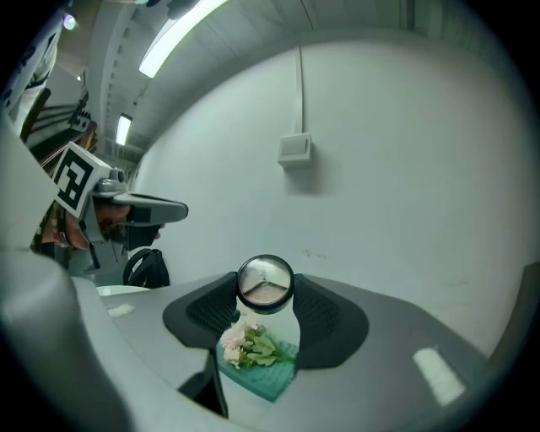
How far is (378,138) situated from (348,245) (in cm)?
28.7

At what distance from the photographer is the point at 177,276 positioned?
57.5 cm

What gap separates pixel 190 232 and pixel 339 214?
60.9 cm

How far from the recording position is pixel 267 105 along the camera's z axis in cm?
43.2

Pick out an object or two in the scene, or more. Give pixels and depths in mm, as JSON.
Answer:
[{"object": "small round makeup pot", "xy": [266, 284], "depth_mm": 90}]

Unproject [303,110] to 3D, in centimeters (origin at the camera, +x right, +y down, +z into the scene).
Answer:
(11.8, -34.4, 35.2)

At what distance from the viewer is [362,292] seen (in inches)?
2.20

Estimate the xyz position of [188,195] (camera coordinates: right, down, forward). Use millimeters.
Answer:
(-415, -91, 602)

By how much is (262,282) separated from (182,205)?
15.7 cm

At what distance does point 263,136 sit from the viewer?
1.357 ft

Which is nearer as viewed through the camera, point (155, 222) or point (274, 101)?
point (155, 222)

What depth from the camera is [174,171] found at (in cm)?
76.4

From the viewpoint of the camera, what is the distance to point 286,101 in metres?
0.390

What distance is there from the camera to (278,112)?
1.312 ft

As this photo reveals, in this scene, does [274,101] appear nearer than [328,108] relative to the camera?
No

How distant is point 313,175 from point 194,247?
55.5 centimetres

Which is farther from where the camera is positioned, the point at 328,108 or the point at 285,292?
the point at 328,108

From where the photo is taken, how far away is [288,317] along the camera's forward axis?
0.289 meters
